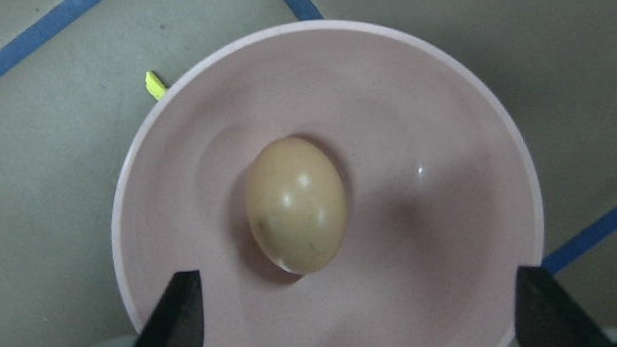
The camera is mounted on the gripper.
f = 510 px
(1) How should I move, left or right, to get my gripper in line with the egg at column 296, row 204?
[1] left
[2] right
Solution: 1
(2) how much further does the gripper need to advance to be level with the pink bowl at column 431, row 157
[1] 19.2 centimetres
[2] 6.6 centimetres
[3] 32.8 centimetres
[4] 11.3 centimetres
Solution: 2
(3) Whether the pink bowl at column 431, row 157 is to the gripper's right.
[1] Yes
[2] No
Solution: 1
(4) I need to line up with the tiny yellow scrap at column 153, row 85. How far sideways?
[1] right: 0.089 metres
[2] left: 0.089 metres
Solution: 2
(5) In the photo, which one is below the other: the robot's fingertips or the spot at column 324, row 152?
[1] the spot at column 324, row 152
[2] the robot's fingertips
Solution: 2
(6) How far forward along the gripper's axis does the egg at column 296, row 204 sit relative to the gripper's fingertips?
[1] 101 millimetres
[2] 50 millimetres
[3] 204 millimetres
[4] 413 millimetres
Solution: 2
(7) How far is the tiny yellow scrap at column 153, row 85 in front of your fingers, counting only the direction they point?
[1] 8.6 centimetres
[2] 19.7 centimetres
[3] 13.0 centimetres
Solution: 1
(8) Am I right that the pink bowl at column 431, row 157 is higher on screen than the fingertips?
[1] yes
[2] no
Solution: 1
